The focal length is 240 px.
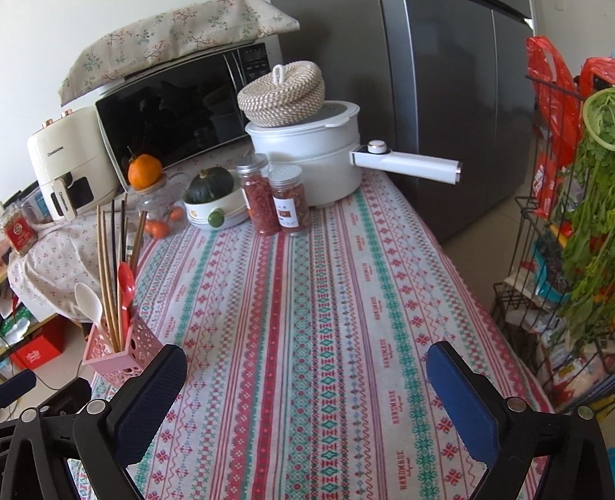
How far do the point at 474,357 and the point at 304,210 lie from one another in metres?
0.361

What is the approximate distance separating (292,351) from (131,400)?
28.5 cm

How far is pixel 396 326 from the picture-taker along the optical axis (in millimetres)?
336

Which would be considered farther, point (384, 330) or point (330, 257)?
point (330, 257)

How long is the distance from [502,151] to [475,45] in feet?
1.533

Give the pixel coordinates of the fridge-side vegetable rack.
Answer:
(557,250)

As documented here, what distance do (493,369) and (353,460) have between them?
0.596 feet

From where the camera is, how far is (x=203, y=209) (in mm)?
527

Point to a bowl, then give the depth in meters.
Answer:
[215,214], 0.496 meters

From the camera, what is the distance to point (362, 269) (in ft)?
1.406

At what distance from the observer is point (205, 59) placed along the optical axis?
1.711 ft

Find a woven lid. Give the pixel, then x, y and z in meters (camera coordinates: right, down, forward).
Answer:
(281, 94), at (-0.046, -0.277, 0.416)

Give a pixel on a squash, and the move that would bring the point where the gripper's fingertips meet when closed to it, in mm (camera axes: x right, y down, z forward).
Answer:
(211,185), offset (-199, -187, 411)

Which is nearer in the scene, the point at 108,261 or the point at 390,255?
the point at 108,261

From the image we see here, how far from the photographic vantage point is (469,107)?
2.020 feet

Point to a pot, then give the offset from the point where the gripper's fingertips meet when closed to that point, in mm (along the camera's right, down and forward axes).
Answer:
(319,162), offset (20, -215, 370)

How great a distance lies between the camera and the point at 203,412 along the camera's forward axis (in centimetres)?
28.1

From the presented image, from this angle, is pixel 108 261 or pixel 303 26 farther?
pixel 303 26

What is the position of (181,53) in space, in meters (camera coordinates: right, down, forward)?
(-0.298, -0.481, 0.477)

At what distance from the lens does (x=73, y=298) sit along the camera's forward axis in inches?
23.60

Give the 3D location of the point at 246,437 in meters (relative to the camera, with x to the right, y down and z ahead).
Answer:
(-0.066, 0.192, 0.253)

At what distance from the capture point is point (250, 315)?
0.394 metres
